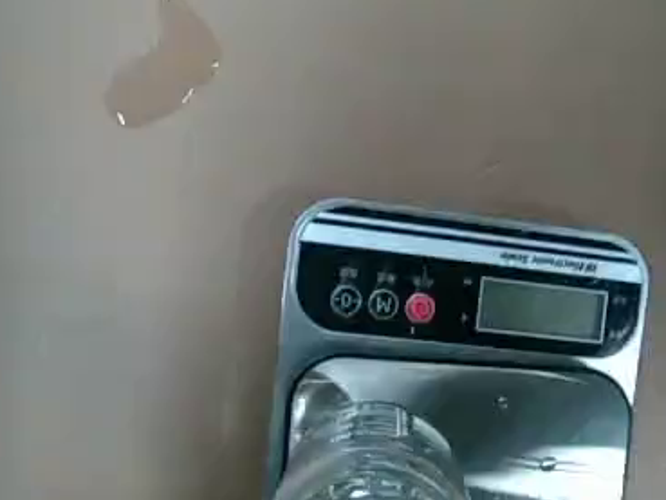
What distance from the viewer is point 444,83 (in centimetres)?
29.3

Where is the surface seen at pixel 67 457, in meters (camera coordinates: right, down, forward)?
(-0.103, 0.082, 0.278)

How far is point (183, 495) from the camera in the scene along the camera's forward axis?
0.922 ft

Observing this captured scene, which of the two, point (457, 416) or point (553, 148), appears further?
point (553, 148)

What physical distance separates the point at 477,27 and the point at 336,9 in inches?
2.29

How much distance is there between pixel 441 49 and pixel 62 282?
6.94 inches

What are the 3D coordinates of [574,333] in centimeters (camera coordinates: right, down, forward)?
(9.8, 3.3, 27.4)

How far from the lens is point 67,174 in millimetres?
281

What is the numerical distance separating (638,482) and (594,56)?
0.620 ft

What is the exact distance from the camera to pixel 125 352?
281 mm

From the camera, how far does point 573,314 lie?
0.274 metres

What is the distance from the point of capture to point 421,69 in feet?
0.960

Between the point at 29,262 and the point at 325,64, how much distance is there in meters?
0.138

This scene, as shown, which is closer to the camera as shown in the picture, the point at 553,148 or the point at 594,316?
the point at 594,316

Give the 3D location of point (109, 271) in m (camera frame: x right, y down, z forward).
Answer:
(-0.086, 0.009, 0.281)

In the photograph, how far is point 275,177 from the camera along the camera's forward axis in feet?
0.942

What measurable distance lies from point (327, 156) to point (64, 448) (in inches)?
6.09

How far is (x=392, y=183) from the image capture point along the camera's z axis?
29.1 centimetres

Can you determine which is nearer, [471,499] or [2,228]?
[471,499]

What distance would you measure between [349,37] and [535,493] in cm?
19.6

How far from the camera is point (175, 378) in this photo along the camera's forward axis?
28.2cm
